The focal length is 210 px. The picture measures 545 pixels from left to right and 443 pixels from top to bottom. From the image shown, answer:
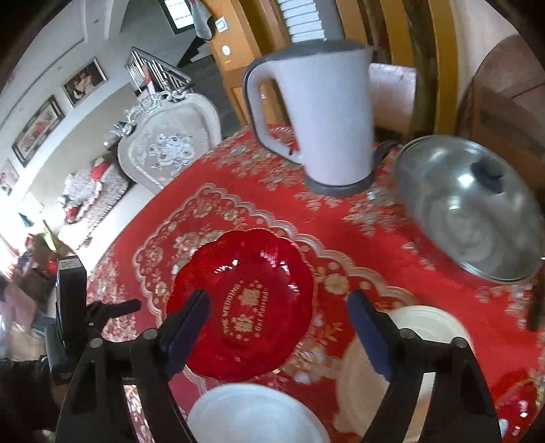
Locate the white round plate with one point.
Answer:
(255, 414)

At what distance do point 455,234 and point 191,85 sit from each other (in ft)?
7.116

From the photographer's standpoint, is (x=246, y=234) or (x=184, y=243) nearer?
(x=246, y=234)

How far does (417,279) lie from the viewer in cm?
22.4

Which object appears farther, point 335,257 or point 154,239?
point 154,239

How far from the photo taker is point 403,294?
22.1 centimetres

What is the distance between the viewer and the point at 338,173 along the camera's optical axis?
0.319m

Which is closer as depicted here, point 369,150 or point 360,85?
point 360,85

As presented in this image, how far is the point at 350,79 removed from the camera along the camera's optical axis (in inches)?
7.59

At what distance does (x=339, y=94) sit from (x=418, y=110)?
645 millimetres

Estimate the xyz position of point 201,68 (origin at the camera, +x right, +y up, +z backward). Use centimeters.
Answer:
(-116.5, 253.0, -231.0)

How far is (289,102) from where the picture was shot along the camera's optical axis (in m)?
0.256

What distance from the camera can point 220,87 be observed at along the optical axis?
8.234 ft

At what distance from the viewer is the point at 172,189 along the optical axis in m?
0.544

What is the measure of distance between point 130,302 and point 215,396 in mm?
176

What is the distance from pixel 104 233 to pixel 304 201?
124.37 inches

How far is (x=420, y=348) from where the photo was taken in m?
0.062

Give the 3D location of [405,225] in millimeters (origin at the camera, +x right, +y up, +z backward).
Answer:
(192, 13, -275)
